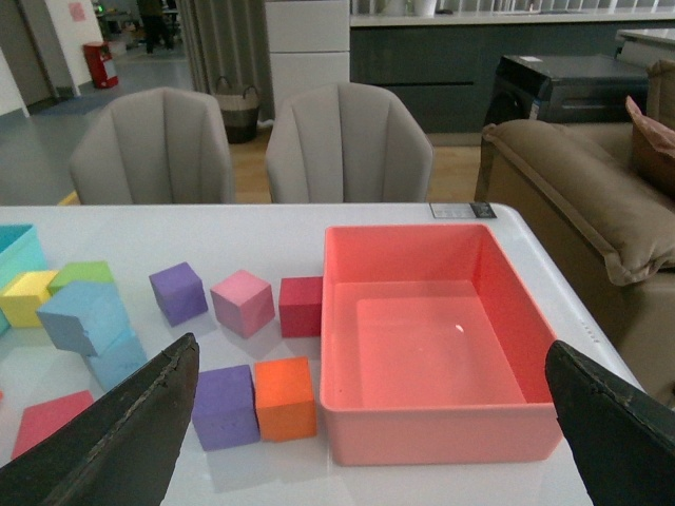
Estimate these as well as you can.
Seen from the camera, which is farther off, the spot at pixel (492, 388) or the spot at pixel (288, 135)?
The spot at pixel (288, 135) sits farther back.
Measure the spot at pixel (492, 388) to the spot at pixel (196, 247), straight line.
Straight line: 56 centimeters.
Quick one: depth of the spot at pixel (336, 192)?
Depth: 119 centimeters.
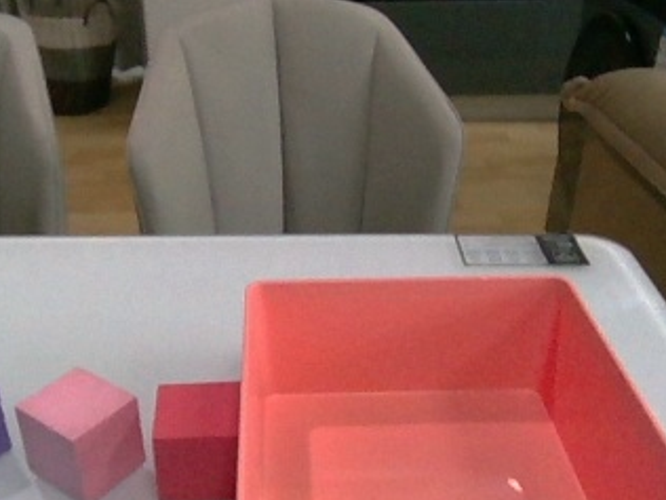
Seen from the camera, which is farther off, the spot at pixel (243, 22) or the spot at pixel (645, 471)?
The spot at pixel (243, 22) sits farther back.
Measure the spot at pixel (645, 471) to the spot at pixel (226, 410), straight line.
Straight line: 26 centimeters.
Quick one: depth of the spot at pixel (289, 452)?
Depth: 59 centimeters.
